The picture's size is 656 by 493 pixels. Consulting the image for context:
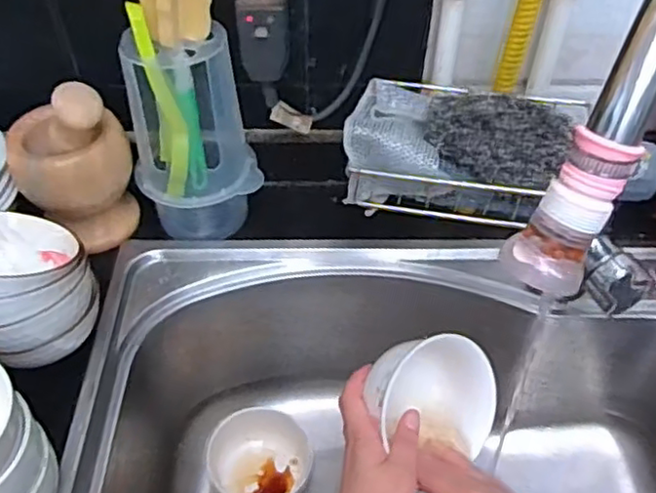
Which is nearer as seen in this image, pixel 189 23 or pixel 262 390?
pixel 189 23

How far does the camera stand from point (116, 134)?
1.970ft

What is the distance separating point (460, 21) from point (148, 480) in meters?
0.495

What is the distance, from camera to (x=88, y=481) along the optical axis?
18.12 inches

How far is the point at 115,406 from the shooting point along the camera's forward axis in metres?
0.515

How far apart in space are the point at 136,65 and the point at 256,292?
22.9 cm

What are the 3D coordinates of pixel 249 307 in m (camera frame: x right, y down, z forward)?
(-0.080, 0.063, 0.644)

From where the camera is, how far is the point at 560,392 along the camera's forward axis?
2.153ft

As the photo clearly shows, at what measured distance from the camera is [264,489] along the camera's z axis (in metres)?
0.656

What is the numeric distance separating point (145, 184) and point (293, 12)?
20.1 cm

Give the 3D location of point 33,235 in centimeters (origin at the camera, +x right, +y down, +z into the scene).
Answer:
(-24.3, -0.6, 53.5)

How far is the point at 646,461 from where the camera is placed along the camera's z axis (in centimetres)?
61.7

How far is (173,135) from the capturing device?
0.570 metres

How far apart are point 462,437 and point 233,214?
1.016ft

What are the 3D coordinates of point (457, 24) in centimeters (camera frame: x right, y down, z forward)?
(10.8, -18.2, 58.5)

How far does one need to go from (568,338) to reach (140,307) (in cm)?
40.1

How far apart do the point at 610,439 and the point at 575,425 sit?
3.7 centimetres

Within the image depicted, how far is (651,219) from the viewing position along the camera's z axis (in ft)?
2.174

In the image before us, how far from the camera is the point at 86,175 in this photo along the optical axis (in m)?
0.574
